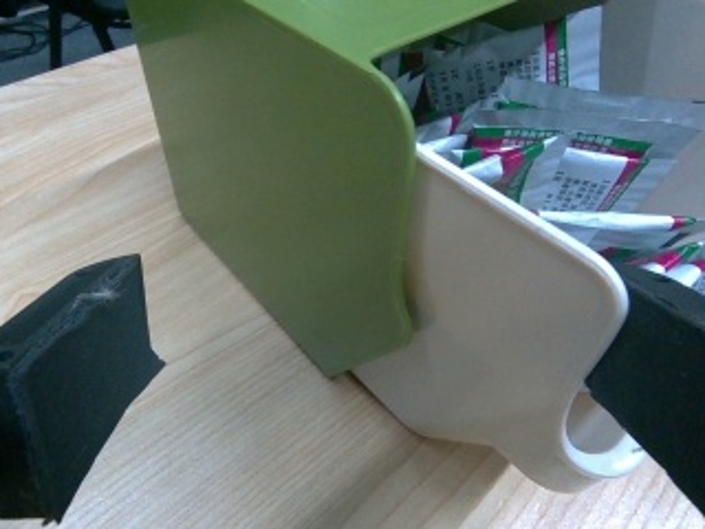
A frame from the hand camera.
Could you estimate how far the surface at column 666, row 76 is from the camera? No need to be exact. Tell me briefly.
7 inches, roughly.
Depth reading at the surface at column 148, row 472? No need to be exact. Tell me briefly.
6 inches or so.
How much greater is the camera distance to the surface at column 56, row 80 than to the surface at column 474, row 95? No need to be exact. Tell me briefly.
The surface at column 56, row 80 is farther by 5 inches.
